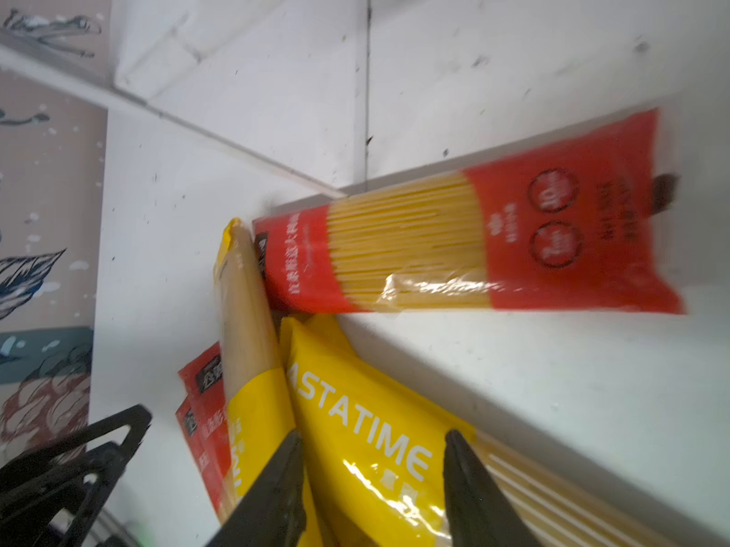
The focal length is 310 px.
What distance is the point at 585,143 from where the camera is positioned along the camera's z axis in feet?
0.471

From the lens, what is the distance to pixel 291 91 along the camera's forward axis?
30.6cm

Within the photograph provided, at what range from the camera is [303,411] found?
0.700 feet

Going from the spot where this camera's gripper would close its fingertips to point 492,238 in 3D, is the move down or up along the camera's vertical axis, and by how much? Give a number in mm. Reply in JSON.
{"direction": "up", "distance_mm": 67}

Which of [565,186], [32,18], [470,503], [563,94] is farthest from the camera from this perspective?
[32,18]

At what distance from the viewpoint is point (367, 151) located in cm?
24.8

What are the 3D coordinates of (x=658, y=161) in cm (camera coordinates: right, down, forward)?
(14.4, -5.1, 14.5)

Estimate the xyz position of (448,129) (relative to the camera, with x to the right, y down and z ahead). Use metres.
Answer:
(0.058, -0.093, 0.209)

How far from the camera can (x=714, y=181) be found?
0.134 m

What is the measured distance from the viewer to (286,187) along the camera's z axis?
303 millimetres

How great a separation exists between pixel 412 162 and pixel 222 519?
0.318m

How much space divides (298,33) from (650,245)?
335mm

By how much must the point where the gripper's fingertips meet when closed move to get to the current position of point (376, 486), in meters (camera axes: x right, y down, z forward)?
(0.005, 0.068, 0.087)

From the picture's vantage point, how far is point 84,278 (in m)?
0.637

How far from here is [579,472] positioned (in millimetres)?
159

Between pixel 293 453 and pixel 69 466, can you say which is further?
pixel 69 466

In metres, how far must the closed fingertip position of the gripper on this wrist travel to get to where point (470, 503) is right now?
0.034

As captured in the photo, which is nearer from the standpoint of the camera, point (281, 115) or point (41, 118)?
point (281, 115)

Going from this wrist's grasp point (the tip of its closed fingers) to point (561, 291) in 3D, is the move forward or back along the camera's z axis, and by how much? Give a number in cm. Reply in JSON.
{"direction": "forward", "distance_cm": 4.7}

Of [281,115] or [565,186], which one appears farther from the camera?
[281,115]

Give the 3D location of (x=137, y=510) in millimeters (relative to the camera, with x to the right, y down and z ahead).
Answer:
(-320, 313, 448)

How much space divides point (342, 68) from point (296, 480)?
0.287 meters

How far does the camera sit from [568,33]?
170 millimetres

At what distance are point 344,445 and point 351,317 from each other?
0.088 m

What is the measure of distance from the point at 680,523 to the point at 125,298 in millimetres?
664

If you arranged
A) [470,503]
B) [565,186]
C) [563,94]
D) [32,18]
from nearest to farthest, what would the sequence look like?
[470,503]
[565,186]
[563,94]
[32,18]
